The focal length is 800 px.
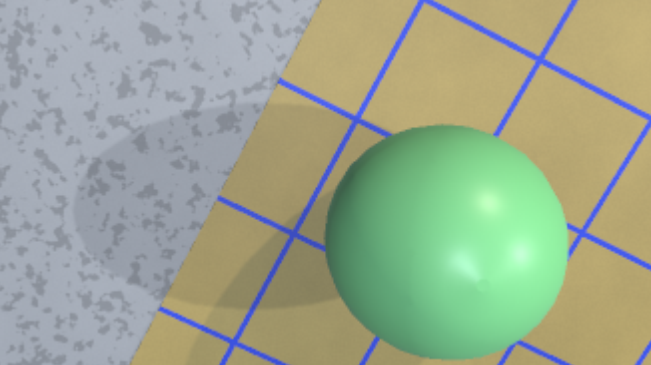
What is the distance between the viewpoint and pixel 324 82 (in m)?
0.243

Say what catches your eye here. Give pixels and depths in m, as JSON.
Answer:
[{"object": "ball", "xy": [446, 242], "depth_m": 0.196}]

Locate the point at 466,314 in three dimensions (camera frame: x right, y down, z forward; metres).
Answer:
(0.033, 0.031, 0.200)

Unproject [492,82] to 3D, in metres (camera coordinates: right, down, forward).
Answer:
(0.050, -0.031, 0.252)

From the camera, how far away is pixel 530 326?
21.2cm

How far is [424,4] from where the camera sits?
0.242 meters

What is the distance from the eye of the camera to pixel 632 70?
25.8 cm

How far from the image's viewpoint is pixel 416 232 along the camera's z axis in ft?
0.649

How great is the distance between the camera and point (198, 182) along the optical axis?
245mm

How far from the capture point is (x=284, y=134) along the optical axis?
0.804ft

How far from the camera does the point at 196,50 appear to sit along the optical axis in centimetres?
23.4
